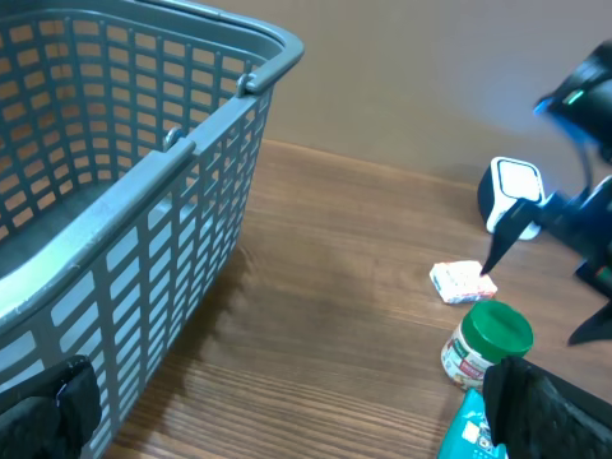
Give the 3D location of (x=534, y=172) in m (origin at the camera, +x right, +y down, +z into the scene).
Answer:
(0.392, -0.097, 0.712)

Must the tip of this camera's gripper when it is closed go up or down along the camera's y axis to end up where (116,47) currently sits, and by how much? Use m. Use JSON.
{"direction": "up", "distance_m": 0.238}

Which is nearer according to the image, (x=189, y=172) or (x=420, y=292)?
(x=189, y=172)

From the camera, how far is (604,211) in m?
0.316

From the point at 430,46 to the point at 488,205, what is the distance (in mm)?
280

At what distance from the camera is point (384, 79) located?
2.343ft

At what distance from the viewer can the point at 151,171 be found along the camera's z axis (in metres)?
0.191

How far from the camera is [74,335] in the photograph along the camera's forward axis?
19.7 cm

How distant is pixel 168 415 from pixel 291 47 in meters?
0.353

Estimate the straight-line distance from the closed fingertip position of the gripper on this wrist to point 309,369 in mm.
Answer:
368

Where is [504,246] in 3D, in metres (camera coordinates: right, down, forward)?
(0.178, 0.016, 0.374)

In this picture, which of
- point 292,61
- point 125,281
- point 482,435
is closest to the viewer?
point 125,281

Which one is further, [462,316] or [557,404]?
[462,316]

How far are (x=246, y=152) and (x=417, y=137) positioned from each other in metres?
0.485

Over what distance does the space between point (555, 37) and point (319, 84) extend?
14.82 inches

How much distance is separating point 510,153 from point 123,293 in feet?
2.439

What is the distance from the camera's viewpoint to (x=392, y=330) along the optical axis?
0.504 m

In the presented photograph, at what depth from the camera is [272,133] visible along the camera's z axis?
0.805 m

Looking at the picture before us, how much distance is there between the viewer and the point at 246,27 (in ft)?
1.353

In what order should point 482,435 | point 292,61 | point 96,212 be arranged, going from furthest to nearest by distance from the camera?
point 482,435 → point 292,61 → point 96,212

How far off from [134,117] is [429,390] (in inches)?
18.45

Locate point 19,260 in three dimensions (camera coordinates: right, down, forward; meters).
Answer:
(-0.314, 0.034, 0.446)

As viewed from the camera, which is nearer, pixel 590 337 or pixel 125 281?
pixel 125 281

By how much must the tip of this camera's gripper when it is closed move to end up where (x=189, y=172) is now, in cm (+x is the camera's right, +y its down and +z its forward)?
(-6.7, -6.7, 14.9)

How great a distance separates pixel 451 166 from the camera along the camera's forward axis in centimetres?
80.1

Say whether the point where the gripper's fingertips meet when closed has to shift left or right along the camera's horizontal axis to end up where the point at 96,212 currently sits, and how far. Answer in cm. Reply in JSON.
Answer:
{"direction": "left", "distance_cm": 8.2}

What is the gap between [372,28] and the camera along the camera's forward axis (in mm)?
665
